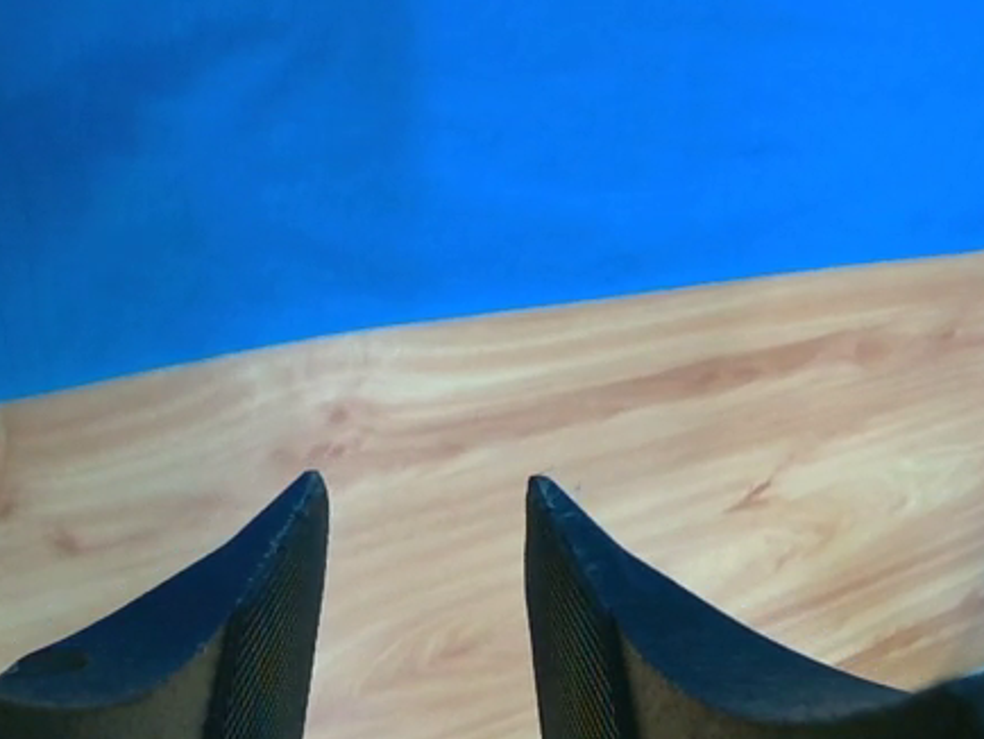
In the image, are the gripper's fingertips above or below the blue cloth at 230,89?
below
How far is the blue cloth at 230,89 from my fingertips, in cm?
10.2 centimetres
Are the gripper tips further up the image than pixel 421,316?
no
